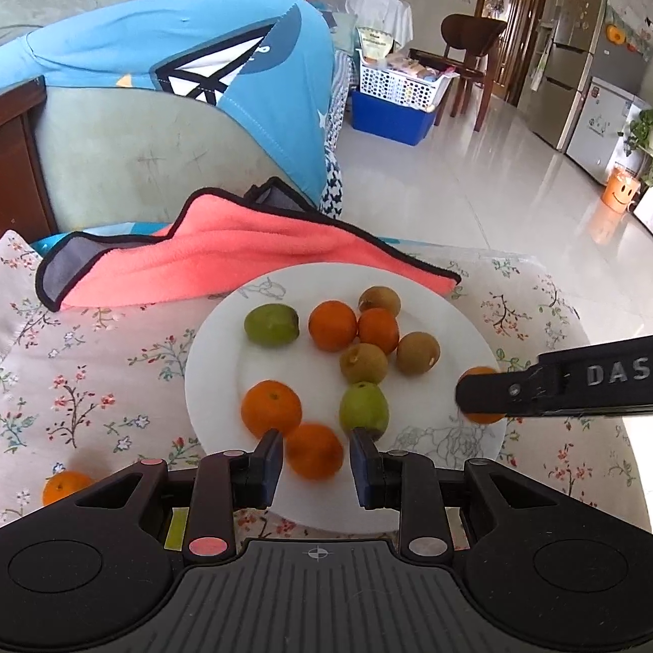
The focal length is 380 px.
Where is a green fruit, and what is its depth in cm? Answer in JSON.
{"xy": [272, 324], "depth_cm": 23.3}
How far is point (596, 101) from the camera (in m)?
1.652
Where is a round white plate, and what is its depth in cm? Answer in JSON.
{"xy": [224, 363], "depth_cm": 22.8}
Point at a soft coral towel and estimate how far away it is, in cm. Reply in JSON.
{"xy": [224, 240], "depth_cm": 27.7}
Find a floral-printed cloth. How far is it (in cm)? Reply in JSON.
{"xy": [26, 393], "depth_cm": 20.3}
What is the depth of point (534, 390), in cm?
13.1
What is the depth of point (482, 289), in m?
0.327
